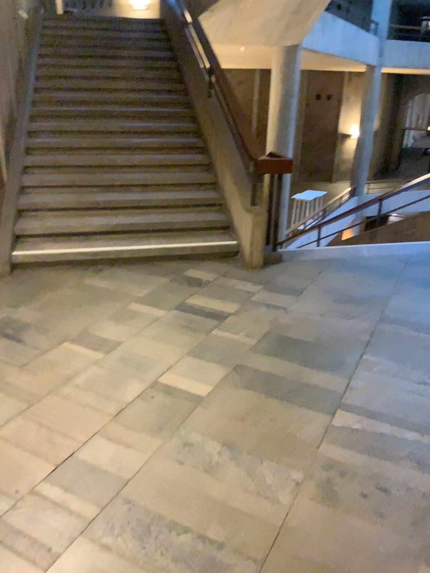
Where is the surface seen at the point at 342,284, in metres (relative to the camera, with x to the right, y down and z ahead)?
(1.04, 0.03, 3.86)

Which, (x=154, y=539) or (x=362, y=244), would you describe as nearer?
(x=154, y=539)

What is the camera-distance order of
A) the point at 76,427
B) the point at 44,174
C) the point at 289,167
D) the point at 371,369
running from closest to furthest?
the point at 76,427
the point at 371,369
the point at 289,167
the point at 44,174

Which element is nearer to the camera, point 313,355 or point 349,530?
point 349,530

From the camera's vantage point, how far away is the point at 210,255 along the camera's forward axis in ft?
14.3

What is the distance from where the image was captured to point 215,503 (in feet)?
5.85

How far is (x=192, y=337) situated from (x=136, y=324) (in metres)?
0.41

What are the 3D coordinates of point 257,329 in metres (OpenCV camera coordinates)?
(0.29, 0.32, 3.13)

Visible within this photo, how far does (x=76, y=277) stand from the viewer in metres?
3.84

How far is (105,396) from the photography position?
2.39m

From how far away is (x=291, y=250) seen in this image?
4.56 metres

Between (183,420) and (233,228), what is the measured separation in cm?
250

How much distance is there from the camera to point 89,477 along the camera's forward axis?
1.89 m

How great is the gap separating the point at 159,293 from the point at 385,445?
201cm

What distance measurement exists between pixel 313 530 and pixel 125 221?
10.9 ft

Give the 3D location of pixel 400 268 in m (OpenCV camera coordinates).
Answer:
(1.62, -0.10, 4.14)

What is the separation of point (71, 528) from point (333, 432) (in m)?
1.17

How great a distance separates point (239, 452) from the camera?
2.05 meters

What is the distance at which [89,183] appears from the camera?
15.6 feet

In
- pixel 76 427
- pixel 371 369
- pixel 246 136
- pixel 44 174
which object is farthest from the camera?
pixel 44 174

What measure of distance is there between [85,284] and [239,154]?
178cm

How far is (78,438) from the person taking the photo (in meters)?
2.10
